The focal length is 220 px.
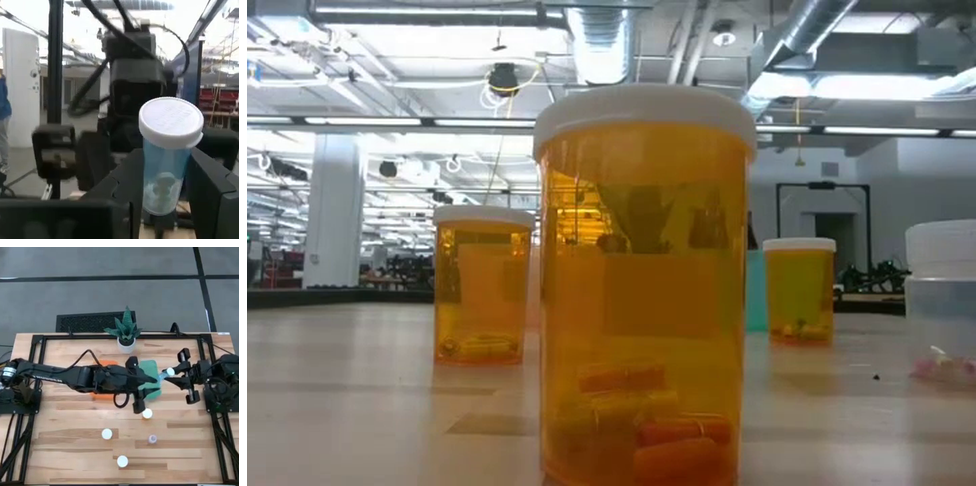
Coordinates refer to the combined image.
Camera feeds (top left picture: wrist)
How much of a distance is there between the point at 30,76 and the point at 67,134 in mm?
4427

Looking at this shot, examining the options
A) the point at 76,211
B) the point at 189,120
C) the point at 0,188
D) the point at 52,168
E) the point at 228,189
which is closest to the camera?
the point at 76,211

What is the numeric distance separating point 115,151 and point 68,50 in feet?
16.941

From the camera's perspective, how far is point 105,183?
7.0 centimetres

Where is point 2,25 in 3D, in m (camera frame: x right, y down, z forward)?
(-2.190, -1.760, 4.185)

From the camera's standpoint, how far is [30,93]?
167.04 inches

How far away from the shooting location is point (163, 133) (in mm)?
80

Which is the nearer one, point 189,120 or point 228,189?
point 228,189

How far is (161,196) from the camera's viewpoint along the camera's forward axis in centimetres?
10.7

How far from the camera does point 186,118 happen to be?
8.5cm

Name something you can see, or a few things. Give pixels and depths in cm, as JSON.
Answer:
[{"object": "white cap", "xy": [171, 122], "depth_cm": 8.4}]

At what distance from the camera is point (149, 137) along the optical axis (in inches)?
3.28

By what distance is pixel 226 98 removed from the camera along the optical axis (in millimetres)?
5423

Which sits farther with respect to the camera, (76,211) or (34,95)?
(34,95)

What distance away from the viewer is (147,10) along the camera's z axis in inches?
147.08

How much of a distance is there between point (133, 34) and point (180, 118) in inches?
6.52

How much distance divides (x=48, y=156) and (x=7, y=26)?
15.468ft

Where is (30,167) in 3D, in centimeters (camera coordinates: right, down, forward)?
(-138.6, 75.8, 346.6)
